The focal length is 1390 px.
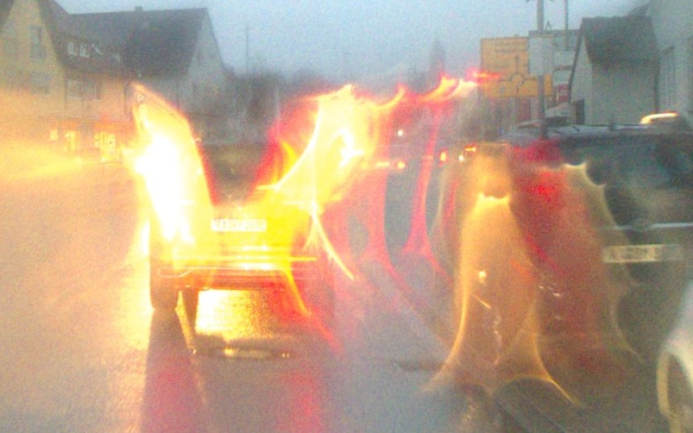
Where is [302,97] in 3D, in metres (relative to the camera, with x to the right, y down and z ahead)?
(-0.40, -1.03, 12.67)

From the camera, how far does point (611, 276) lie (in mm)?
9249

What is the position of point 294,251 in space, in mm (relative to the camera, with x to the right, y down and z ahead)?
(-471, 299, 12612)

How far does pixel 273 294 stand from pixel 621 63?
66.2 ft

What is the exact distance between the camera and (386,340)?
11677 mm

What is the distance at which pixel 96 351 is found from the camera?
10.6 m

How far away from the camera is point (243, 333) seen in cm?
1227

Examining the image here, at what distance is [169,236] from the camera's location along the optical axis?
12622mm

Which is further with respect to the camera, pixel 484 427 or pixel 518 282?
pixel 518 282

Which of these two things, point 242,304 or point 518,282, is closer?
point 518,282

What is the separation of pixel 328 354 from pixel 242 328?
1922 millimetres

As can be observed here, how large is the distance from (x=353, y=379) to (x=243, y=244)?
3.06 meters

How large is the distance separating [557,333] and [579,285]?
0.36 metres

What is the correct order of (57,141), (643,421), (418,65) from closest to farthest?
(643,421) < (418,65) < (57,141)

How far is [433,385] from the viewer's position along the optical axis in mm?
9701

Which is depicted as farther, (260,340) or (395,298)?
(395,298)

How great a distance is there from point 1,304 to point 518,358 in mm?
6608

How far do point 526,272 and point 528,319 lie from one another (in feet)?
0.96

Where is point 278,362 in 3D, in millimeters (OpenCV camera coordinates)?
(-506, 1023, 10291)

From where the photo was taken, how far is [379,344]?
11423 millimetres

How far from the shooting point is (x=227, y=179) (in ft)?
41.3

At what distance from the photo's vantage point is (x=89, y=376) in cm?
948

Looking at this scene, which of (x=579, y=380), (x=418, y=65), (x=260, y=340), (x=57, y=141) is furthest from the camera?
(x=57, y=141)
